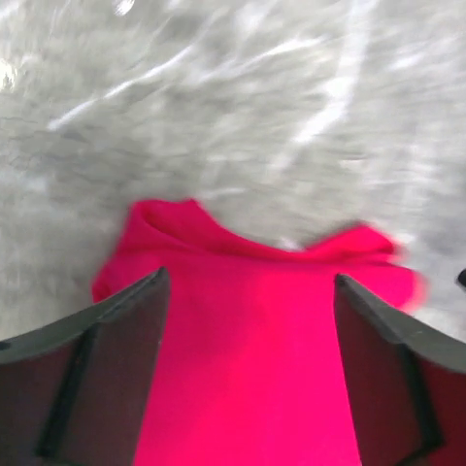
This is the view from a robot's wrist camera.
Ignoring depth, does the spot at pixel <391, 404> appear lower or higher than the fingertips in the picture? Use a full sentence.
The spot at pixel <391, 404> is lower in the picture.
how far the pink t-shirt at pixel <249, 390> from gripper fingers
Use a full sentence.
Distance from the claw tips to the pink t-shirt at pixel <249, 390> is estimated at 5.7 in.
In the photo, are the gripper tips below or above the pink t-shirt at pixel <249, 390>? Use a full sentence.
In the photo, the gripper tips are above the pink t-shirt at pixel <249, 390>.
